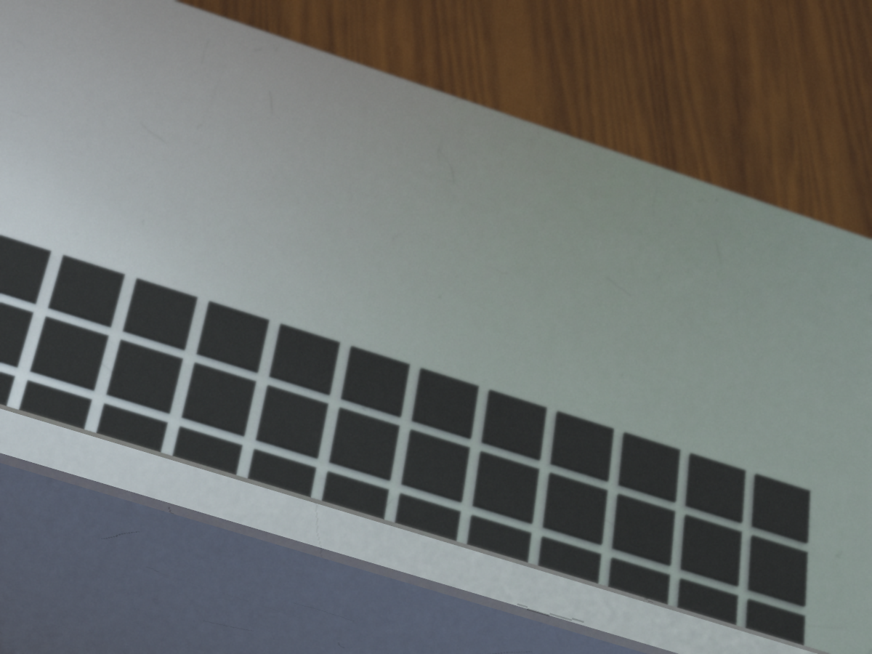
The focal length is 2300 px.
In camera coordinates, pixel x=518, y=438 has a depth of 58.8 cm.
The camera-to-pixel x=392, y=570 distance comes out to 31.8 cm.
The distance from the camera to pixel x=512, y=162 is 63.8 cm.
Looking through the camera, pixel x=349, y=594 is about 32.9 cm away.
